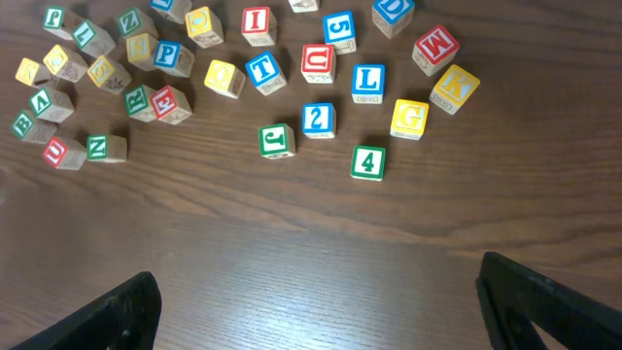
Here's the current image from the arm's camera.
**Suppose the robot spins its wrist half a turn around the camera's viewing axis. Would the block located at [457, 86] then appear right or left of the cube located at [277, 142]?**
Left

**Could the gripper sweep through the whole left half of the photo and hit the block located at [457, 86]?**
No

